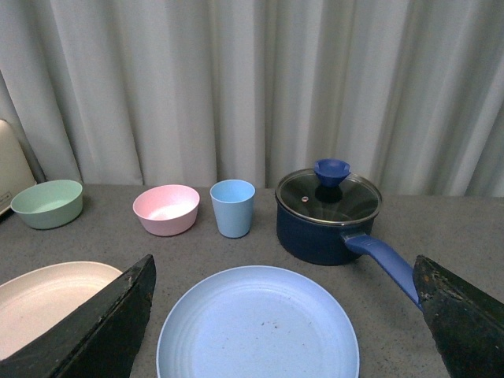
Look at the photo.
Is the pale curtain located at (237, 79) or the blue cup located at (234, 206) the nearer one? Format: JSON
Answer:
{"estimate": "blue cup"}
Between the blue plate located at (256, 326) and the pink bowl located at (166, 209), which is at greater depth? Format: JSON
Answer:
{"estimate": "pink bowl"}
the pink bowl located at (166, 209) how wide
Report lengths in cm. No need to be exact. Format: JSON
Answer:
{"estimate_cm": 11}
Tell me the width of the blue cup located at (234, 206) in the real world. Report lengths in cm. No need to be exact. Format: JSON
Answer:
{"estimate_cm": 7}
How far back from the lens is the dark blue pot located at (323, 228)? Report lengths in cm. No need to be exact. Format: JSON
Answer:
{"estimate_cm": 46}
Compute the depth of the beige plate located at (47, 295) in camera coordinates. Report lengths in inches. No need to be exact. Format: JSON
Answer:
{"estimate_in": 17}
